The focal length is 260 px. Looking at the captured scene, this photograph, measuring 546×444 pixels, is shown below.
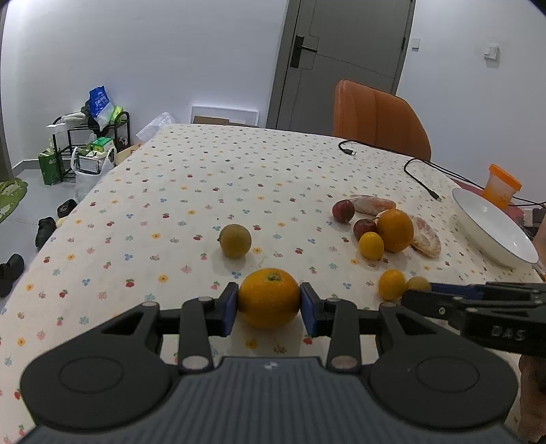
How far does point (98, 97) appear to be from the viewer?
1.261 meters

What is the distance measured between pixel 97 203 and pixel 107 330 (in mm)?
219

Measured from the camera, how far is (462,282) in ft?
0.729

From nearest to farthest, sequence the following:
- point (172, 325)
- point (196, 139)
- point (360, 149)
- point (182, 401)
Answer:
point (182, 401), point (172, 325), point (196, 139), point (360, 149)

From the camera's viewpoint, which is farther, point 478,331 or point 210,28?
point 210,28

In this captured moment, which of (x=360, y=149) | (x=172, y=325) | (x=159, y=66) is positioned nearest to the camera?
(x=172, y=325)

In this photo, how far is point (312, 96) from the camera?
1569 mm

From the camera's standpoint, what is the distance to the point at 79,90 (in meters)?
1.311

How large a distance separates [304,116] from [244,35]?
2.333ft

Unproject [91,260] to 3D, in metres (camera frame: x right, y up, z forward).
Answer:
(-0.149, -0.026, 0.173)

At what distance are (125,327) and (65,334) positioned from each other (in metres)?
0.096

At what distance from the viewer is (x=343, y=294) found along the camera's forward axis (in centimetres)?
19.4

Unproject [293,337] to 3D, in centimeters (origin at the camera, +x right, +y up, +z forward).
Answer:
(1.5, -7.1, 15.7)

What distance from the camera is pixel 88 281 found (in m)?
0.156

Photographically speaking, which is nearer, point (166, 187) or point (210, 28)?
point (166, 187)

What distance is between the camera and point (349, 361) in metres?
0.061

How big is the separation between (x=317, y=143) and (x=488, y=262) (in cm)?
40.1

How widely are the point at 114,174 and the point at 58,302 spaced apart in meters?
0.204

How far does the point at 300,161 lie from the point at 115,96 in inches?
69.42

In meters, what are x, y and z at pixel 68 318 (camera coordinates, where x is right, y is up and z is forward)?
(-0.141, -0.062, 0.127)

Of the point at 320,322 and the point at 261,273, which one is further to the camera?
the point at 261,273

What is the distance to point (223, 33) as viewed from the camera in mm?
1273

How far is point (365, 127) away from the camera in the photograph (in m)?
0.701
